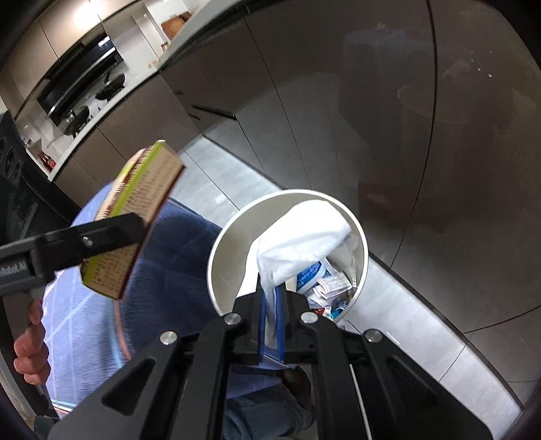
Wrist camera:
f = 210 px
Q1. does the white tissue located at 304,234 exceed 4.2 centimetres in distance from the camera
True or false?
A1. true

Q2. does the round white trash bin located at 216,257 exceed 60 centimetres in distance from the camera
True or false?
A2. false

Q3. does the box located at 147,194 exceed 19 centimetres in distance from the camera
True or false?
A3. false

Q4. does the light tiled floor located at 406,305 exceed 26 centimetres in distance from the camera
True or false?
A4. true

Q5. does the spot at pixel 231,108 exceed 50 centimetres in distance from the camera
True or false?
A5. true

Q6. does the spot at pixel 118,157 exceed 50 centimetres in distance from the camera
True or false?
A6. true

